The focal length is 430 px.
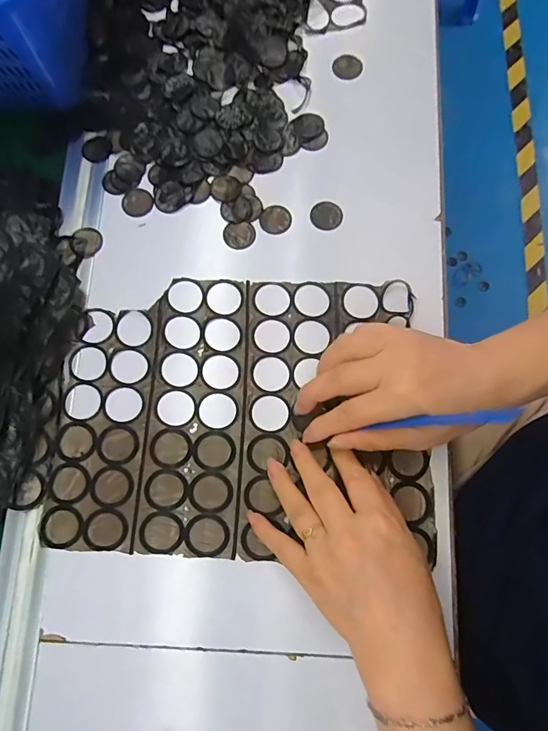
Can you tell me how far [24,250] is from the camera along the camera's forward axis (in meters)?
0.363

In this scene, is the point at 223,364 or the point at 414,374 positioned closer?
the point at 414,374

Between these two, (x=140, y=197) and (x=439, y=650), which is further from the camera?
(x=140, y=197)

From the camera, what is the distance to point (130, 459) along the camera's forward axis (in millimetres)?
330

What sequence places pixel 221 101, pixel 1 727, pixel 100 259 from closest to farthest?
pixel 1 727, pixel 100 259, pixel 221 101

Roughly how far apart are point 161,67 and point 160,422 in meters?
0.343

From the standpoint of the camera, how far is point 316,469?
0.307m

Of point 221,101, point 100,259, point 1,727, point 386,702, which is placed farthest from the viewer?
point 221,101

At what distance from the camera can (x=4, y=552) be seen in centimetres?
30.6

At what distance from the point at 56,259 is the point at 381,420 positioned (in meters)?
0.284

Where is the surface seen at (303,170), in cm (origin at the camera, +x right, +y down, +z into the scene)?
(2.7, -16.6, 43.5)

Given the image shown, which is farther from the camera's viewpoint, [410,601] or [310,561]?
[310,561]

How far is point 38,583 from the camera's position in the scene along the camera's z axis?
0.295 meters

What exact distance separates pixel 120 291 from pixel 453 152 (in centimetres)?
124.0

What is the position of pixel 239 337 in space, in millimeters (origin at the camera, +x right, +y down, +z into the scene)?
(-29, -16, 368)

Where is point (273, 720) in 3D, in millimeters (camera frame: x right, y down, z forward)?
(0, 355, 367)

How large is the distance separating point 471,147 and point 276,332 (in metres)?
1.241

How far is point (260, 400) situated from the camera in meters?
0.348

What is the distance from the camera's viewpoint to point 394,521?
0.852 ft

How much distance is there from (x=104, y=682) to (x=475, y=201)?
1372 millimetres

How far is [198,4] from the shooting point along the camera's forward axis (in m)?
0.495

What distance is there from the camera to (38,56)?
40.1 centimetres

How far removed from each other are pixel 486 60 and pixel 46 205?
1.507 metres
